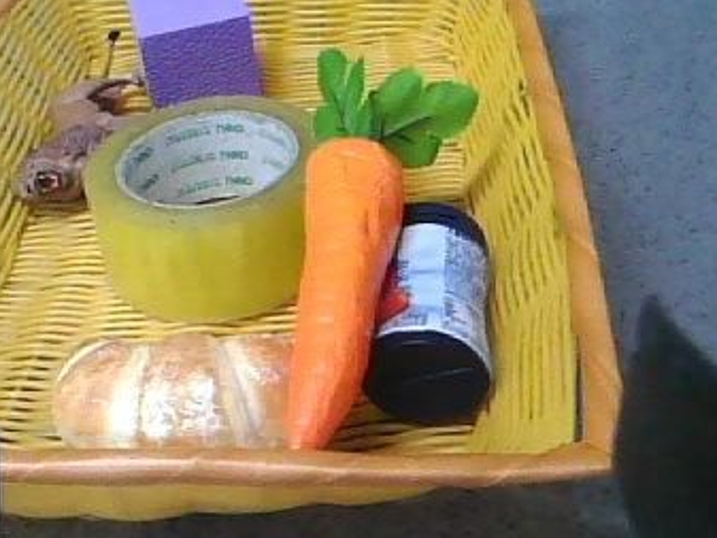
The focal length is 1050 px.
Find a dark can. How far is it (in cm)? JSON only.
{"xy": [432, 349], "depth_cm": 36.5}
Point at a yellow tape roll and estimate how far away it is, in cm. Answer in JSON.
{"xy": [224, 215], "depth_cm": 42.4}
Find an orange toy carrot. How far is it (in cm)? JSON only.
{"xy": [390, 130], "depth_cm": 44.7}
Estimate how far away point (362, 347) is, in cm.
35.4
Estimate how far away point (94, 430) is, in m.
0.344
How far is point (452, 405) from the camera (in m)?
0.374
